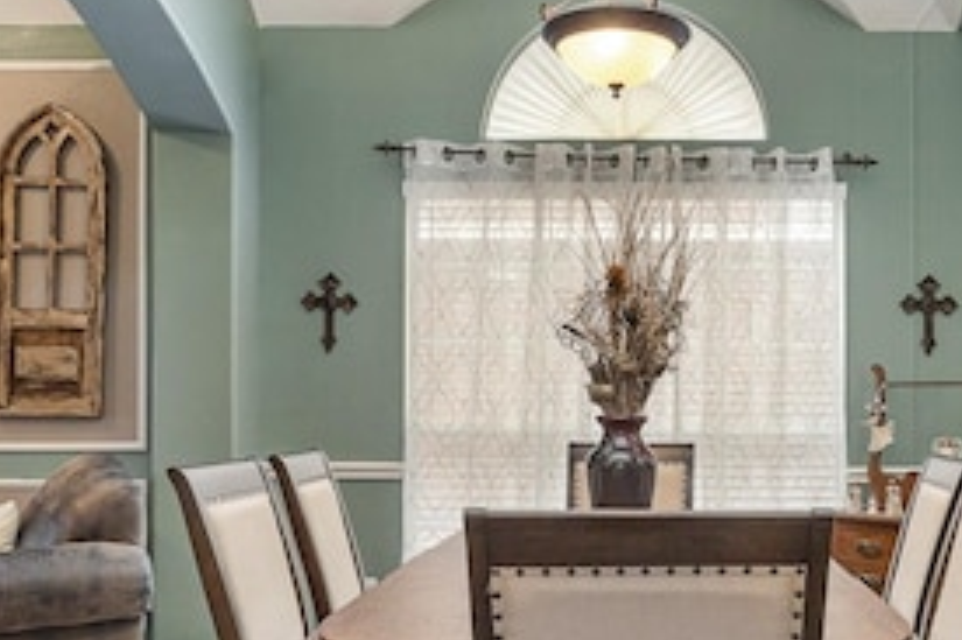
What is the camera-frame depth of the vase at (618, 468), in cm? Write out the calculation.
Opposite edges: (621, 417), (621, 509)
Real span parallel to the image plane ≈ 22.2 cm
Apparent span = 509 - 417 = 92 px
Focal length ≈ 1040 px
Distance = focal length * real span / apparent span = 1040 * 22.2 / 92 = 251.0 cm
